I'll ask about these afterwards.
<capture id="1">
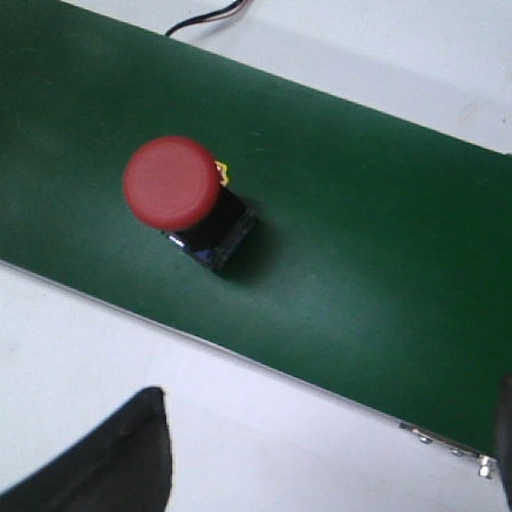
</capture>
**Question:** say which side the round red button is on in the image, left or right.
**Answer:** Left.

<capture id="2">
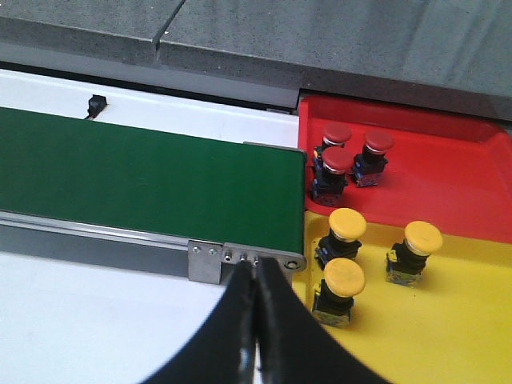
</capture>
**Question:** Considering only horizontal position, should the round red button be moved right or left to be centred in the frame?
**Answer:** Left.

